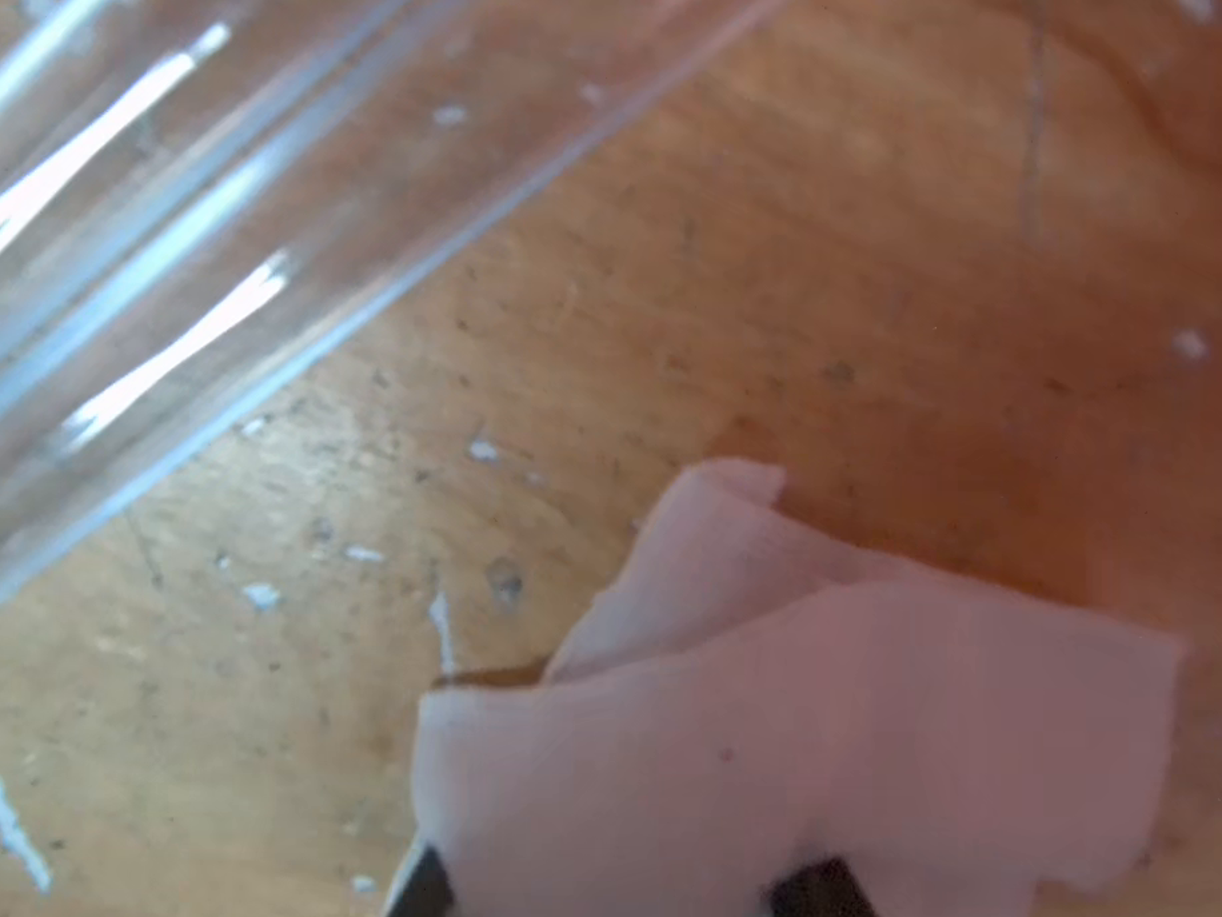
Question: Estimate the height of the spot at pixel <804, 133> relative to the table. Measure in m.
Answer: It's 0.000 meters up.

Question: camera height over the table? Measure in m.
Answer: It's 0.077 meters up.

